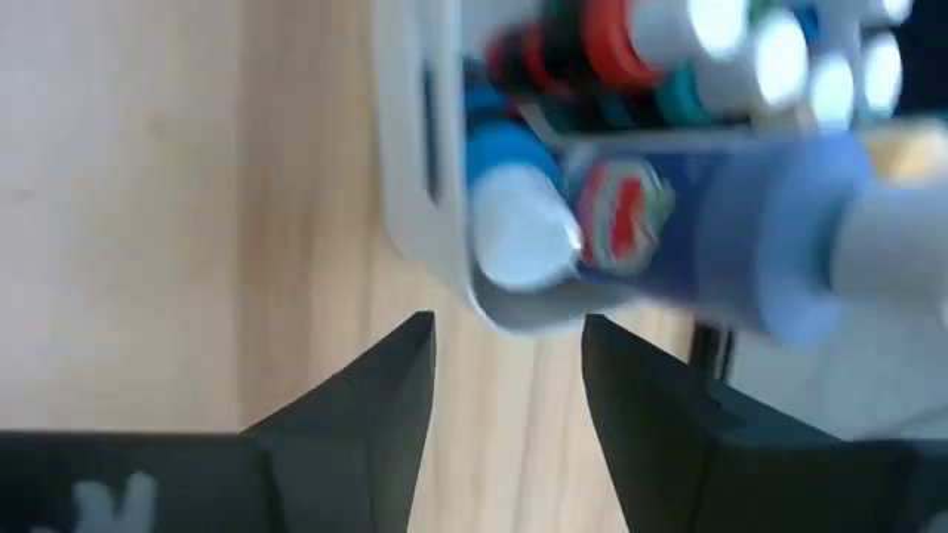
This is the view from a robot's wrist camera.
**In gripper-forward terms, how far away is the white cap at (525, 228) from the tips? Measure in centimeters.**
2.0 centimeters.

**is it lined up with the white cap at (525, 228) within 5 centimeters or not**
Yes.

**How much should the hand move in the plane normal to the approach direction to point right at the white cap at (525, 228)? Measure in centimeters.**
0.3 centimeters right / 2.3 centimeters up.

